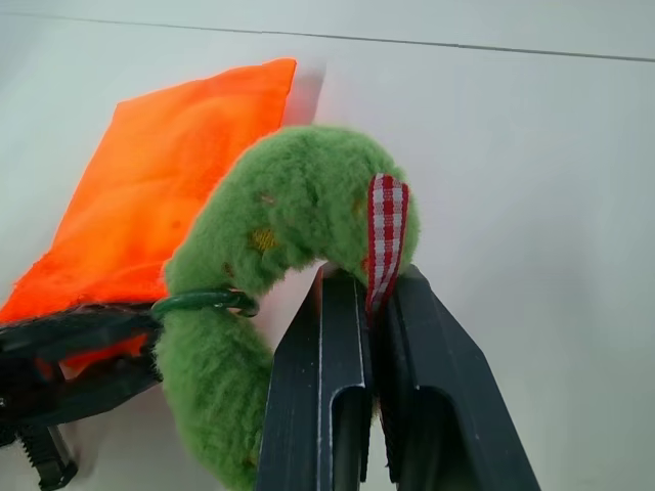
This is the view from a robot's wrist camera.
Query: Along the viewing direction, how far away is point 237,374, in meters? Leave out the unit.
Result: 0.077
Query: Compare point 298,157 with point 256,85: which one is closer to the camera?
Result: point 298,157
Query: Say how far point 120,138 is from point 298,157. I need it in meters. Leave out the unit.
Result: 0.233
